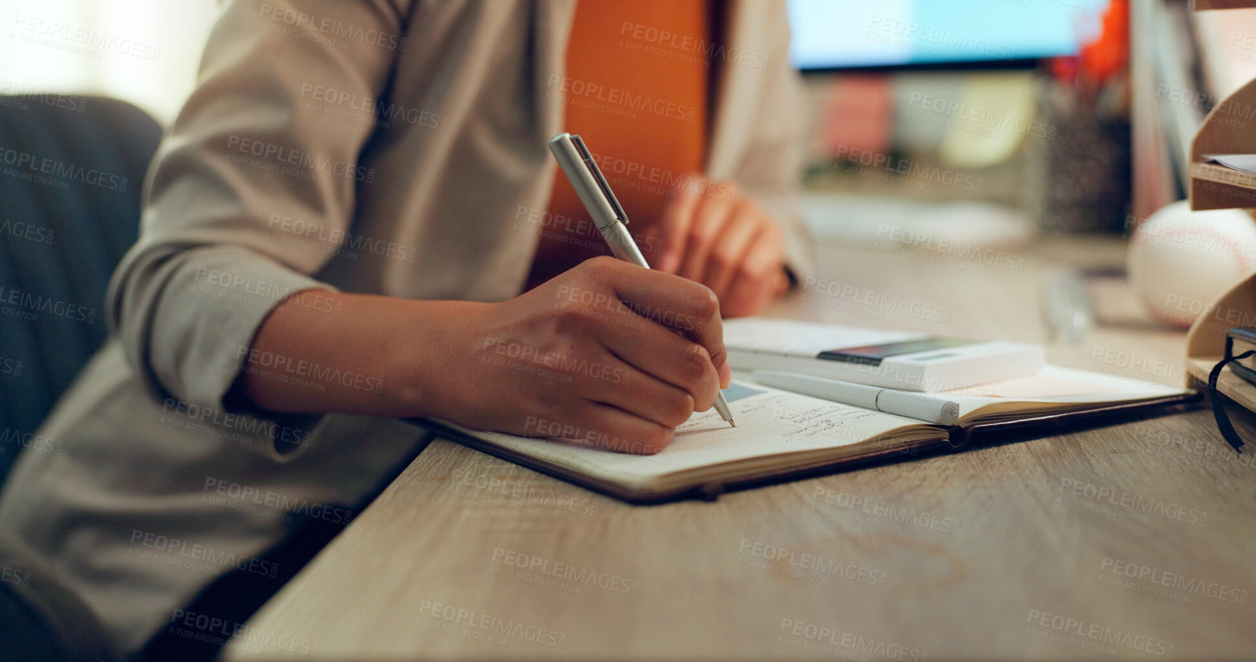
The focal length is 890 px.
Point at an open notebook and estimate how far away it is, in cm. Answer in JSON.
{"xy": [806, 435], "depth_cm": 32.7}
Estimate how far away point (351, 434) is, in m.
0.503
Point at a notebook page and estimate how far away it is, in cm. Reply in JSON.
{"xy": [726, 442], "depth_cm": 32.1}
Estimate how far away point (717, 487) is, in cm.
28.6
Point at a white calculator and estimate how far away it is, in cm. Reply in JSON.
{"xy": [875, 356], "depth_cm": 38.5}
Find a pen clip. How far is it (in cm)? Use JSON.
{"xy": [599, 178], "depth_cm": 35.1}
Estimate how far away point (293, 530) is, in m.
0.477
